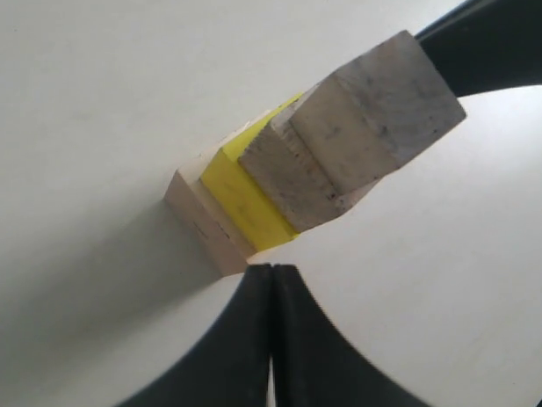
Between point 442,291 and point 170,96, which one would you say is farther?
point 442,291

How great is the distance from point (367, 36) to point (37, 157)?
33.0cm

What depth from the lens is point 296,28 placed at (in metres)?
0.42

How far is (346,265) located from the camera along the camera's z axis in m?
0.38

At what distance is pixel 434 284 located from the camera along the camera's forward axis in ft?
1.33

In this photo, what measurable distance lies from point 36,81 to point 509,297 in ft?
1.51

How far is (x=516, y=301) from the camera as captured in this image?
43.1cm

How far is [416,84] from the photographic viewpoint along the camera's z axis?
0.15 metres

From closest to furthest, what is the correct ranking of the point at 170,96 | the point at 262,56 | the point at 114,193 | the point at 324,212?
the point at 324,212 → the point at 114,193 → the point at 170,96 → the point at 262,56

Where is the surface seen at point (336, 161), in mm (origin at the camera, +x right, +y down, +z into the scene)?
(25, -16, 163)

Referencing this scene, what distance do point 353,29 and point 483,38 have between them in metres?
0.33

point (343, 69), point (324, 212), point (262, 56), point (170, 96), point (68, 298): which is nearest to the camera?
point (343, 69)

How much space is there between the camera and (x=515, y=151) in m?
0.47

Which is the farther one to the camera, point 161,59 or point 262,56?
point 262,56

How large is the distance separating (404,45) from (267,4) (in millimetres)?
299

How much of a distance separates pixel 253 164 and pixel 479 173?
0.33 meters

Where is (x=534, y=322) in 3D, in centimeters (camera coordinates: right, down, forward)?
(25.7, 11.5, 43.2)

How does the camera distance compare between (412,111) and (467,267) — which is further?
(467,267)

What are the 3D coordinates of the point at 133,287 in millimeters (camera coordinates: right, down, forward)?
(-100, 60, 320)

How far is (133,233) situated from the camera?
1.075 ft

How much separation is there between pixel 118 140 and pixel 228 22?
0.15m

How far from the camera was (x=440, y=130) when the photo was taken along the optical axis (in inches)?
5.82

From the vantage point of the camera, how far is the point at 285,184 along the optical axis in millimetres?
195
